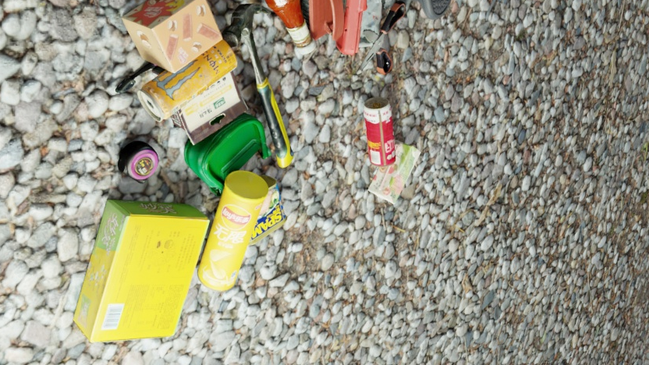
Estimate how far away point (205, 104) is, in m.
1.089
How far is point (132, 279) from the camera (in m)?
1.092
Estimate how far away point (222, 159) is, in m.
1.141
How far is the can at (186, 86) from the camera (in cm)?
103.8
